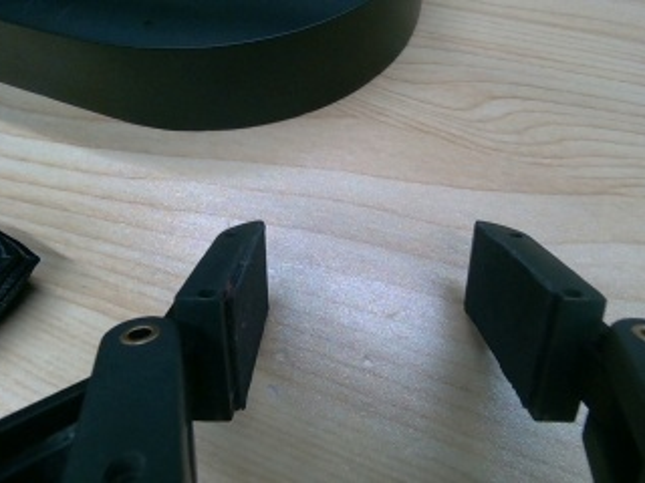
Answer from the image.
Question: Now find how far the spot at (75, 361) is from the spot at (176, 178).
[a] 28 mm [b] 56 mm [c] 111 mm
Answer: [b] 56 mm

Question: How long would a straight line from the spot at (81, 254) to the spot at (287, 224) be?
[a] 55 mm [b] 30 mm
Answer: [a] 55 mm

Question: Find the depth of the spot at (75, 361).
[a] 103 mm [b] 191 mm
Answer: [a] 103 mm

